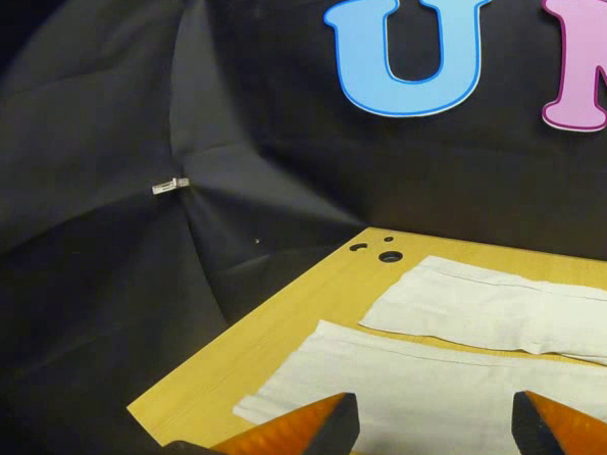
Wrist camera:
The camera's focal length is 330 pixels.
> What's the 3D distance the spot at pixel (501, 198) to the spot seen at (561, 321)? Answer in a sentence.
A straight line from the spot at pixel (501, 198) to the spot seen at (561, 321) would be 0.304 metres long.
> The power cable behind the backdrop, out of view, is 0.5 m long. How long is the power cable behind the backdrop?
The power cable behind the backdrop is 0.5 m long.
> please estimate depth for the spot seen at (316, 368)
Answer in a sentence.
The depth at the spot seen at (316, 368) is 0.418 metres.
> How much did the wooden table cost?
Can't tell from the photo.
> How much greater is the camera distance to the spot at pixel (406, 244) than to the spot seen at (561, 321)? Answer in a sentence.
In this image, the spot at pixel (406, 244) is behind the spot seen at (561, 321) by roughly 0.393 metres.
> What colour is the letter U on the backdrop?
The letter U is light blue with a darker blue outline.
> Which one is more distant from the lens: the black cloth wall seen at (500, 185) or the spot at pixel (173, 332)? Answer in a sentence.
Between the black cloth wall seen at (500, 185) and the spot at pixel (173, 332), the more distant from the lens is the spot at pixel (173, 332).
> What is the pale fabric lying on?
On the wooden table.
